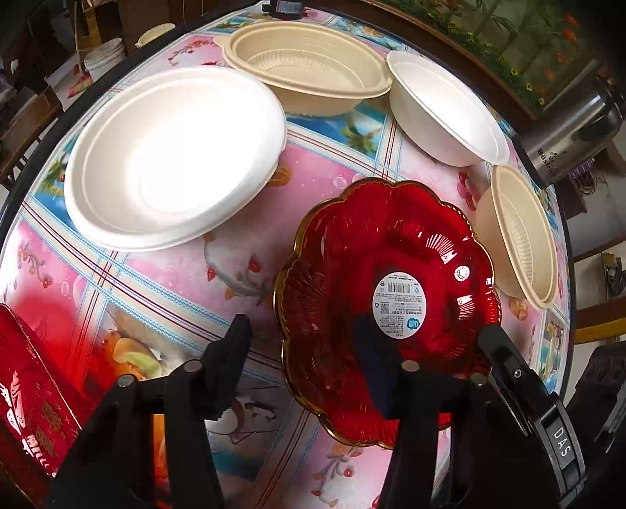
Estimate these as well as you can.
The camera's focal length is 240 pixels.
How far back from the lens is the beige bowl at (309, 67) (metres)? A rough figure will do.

Estimated at 0.20 m.

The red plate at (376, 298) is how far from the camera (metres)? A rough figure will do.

0.14 m or so.

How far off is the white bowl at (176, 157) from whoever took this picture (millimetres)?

It's roughly 144 mm from the lens.

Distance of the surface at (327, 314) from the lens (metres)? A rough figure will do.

That's 0.13 m.

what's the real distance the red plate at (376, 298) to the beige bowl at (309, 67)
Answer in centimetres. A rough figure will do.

Estimated: 24 cm.

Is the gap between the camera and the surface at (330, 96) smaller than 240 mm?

yes

